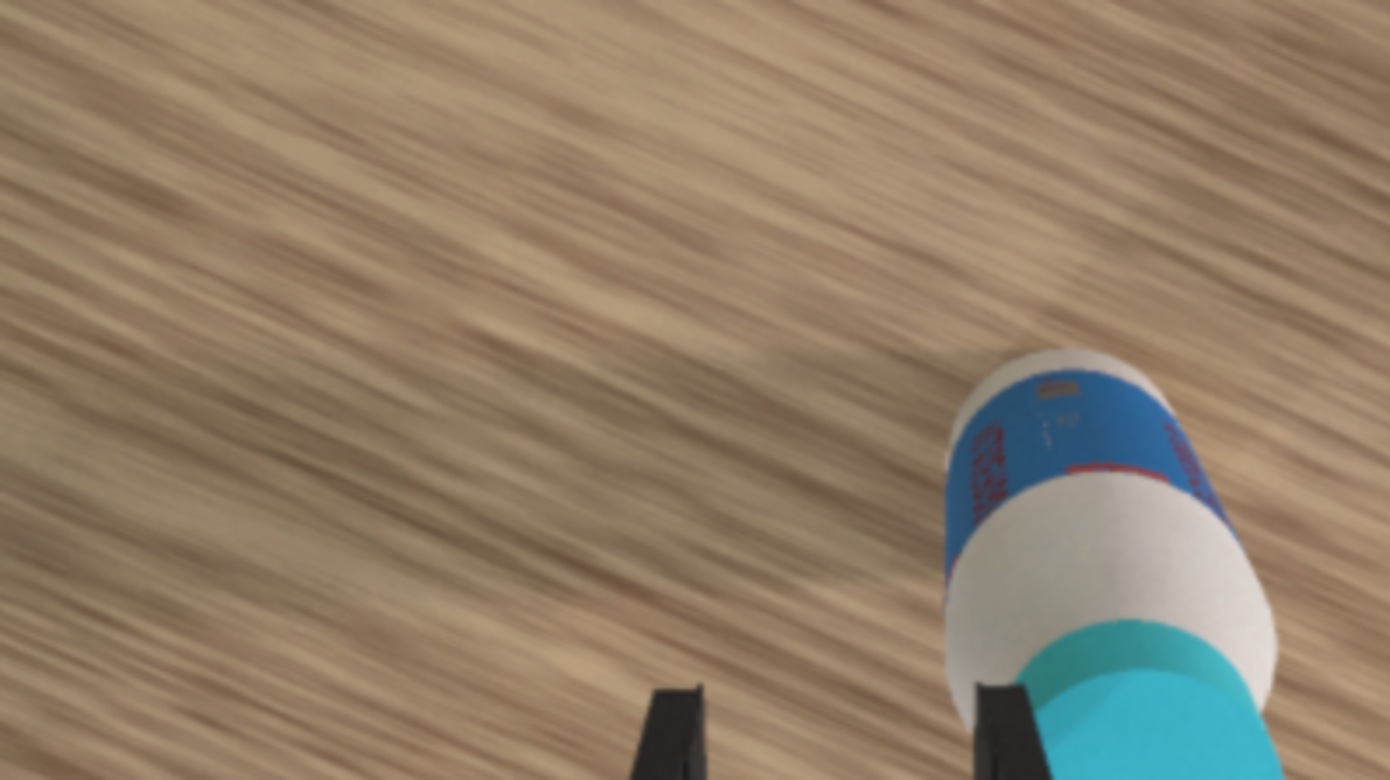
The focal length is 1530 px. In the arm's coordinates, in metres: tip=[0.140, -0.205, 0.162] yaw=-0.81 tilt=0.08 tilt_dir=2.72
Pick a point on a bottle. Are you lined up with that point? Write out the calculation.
Bottle: at (1108, 599)
Spot straight below the gripper: (888, 416)
Error right in the image ~ 0.030 m
Error up in the image ~ 0.006 m, ignoring height (the point only appears below the landing spot because of the viewpoint)
Image right, in the arm's axes = (cos(yaw), sin(yaw)) = (cos(-0.81), sin(-0.81)) = (0.689, -0.724)
Image up, in the arm's axes = (-sin(yaw), cos(yaw)) = (0.724, 0.689)
Move = error right * image right + error up * image up = 0.030 * (0.689, -0.724) + 0.006 * (0.724, 0.689) = (0.025, -0.018) m
Target = tip + move = (0.140, -0.205) + (0.025, -0.018) = (0.165, -0.223) m
Distance to move = sqrt(0.025**2 + (-0.018)**2) = 0.031 m
Lined up (within 0.02 m)? 0.031 >= 0.02, so no
